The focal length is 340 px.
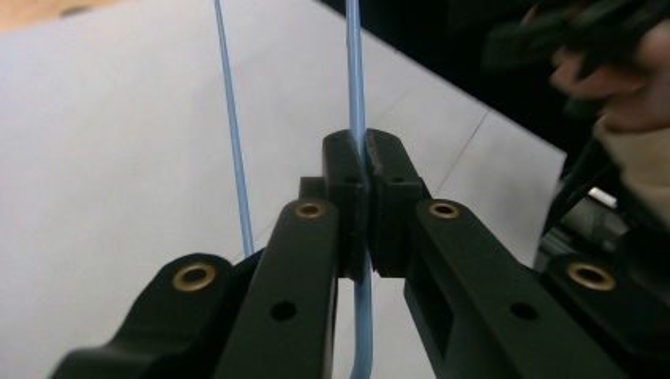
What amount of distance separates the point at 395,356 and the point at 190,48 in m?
0.344

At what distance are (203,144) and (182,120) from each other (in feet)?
0.103

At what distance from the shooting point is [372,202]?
91 mm

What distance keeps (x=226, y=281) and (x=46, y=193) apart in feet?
0.806

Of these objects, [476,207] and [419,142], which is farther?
[419,142]

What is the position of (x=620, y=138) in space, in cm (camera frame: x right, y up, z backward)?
(22.3, 4.0, -26.6)

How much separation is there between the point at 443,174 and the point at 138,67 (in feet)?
1.016

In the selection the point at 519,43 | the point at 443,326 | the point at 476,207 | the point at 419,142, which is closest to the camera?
the point at 443,326

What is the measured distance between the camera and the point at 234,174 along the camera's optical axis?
280 mm

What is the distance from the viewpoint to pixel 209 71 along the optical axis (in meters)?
0.340

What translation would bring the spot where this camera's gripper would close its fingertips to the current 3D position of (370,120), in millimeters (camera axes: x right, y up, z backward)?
(33, 68, -253)

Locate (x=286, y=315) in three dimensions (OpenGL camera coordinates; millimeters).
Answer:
(-8, -20, -56)

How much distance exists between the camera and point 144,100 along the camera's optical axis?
29.8 cm

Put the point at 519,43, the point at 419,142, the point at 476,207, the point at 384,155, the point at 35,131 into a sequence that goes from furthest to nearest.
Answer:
the point at 419,142 → the point at 476,207 → the point at 35,131 → the point at 519,43 → the point at 384,155

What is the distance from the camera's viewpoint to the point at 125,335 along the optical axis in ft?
0.165

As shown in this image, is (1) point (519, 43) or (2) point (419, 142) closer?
(1) point (519, 43)

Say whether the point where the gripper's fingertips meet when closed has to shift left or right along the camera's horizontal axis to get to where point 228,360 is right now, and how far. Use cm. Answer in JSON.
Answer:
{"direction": "left", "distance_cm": 1.9}

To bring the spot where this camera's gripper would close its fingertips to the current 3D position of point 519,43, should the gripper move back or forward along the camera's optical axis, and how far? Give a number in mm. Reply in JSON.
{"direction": "forward", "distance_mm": 90}

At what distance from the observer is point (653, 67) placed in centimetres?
20.7

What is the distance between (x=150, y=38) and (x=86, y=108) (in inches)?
4.32

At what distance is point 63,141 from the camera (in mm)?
257

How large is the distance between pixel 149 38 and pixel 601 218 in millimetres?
1581

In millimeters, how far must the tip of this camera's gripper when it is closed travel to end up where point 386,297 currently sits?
173

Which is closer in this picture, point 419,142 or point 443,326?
point 443,326

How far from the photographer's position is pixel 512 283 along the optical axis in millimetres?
58

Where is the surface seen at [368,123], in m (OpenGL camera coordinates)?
(0.035, 0.068, -0.357)

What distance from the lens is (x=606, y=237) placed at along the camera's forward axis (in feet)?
4.135
